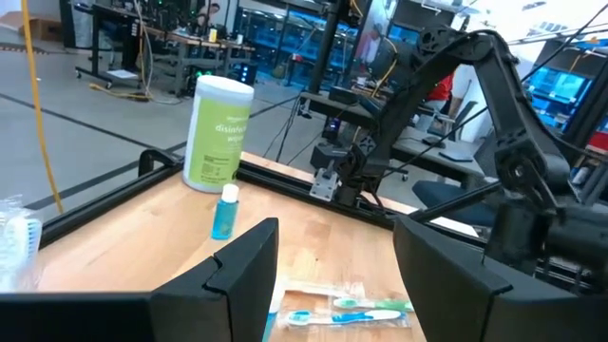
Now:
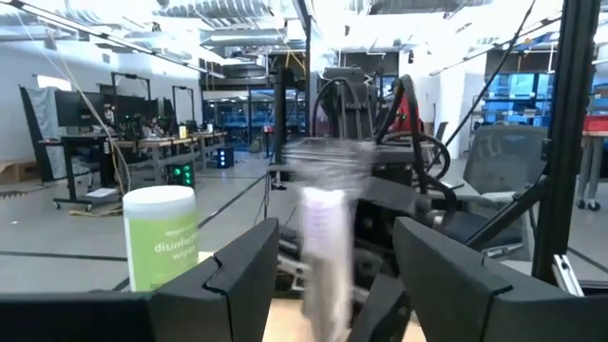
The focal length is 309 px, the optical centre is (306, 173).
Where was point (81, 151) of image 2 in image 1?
[107, 26]
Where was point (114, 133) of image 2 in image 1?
[145, 16]
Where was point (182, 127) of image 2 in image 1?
[213, 30]
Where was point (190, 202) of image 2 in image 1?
[250, 98]
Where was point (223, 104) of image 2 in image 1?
[256, 17]
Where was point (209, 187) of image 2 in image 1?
hidden
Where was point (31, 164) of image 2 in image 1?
[55, 25]
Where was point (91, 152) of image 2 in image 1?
[118, 30]
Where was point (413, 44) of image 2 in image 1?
[475, 9]
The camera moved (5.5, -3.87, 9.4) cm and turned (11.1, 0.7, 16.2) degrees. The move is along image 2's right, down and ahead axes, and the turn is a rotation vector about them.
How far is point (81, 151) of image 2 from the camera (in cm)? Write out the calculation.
In image 1: (107, 26)
Lens distortion: small
Without the rotation = (107, 26) rotated by (-11.1, -0.7, -16.2) degrees = (89, 150)
Parallax in x = 89 - 81 = 8 px, too small to triangulate
Estimated depth ≈ 404.9 cm
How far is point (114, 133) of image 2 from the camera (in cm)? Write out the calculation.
In image 1: (145, 16)
Lens distortion: small
Without the rotation = (145, 16) rotated by (-11.1, -0.7, -16.2) degrees = (123, 131)
Parallax in x = 123 - 114 = 9 px, too small to triangulate
Estimated depth ≈ 402.1 cm
